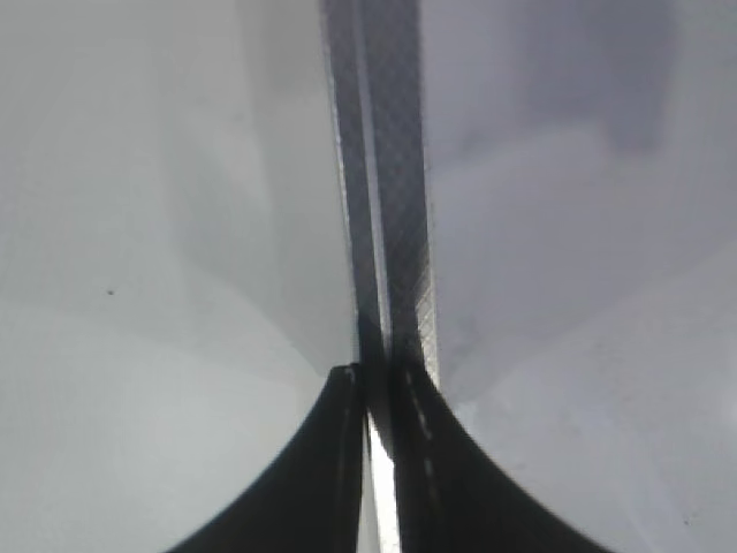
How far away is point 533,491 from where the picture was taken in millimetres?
133

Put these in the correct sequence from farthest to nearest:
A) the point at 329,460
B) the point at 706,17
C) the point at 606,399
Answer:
1. the point at 606,399
2. the point at 706,17
3. the point at 329,460

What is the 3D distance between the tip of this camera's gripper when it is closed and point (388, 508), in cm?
2.5

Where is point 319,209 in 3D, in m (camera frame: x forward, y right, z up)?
(0.115, -0.010, 0.010)

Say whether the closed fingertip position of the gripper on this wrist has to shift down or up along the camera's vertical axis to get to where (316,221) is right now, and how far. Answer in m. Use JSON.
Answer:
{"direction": "up", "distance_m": 0.043}

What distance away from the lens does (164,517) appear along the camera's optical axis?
141 mm

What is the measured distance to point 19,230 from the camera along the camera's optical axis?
11.6 cm

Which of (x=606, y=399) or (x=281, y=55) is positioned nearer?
(x=281, y=55)

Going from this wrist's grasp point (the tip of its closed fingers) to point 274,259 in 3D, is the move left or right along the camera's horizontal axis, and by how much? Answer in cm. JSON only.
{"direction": "left", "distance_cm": 2.3}

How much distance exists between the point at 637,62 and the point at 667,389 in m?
0.07

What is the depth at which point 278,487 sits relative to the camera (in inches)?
2.95

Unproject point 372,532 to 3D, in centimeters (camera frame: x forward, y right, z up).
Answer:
(14.0, 0.1, -6.8)

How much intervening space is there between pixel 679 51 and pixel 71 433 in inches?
5.91

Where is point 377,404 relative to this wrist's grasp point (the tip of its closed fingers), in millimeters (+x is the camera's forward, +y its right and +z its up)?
(2, -1, 4)

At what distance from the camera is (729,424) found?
5.00 inches

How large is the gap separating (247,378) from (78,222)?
0.159 ft

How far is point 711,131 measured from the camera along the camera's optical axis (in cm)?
10.9

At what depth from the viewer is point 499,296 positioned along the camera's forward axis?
117 millimetres

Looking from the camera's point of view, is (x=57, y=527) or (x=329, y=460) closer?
(x=329, y=460)

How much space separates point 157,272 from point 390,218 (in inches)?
2.03

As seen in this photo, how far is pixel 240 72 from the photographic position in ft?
0.35

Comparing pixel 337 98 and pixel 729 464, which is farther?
pixel 729 464

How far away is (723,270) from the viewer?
118 mm

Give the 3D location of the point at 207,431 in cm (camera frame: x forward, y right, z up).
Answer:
(13.3, -3.8, -4.1)

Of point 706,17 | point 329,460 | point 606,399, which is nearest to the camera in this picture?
point 329,460

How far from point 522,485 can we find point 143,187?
0.349 ft

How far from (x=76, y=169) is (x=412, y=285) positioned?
0.07 metres
